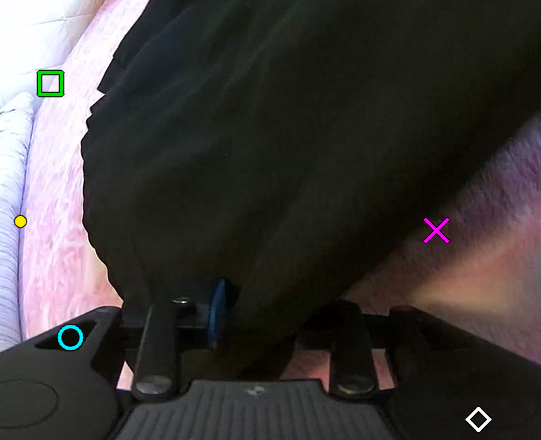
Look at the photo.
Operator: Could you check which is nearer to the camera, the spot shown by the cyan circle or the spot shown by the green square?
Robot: the spot shown by the cyan circle
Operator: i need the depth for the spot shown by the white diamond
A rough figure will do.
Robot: 48 millimeters
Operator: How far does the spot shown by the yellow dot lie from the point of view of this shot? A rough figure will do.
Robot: 612 millimeters
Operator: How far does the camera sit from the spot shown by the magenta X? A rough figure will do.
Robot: 129 millimeters
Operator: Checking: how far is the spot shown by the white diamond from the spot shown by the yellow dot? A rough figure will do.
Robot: 809 millimeters
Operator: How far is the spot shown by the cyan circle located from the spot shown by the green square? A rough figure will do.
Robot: 1208 millimeters
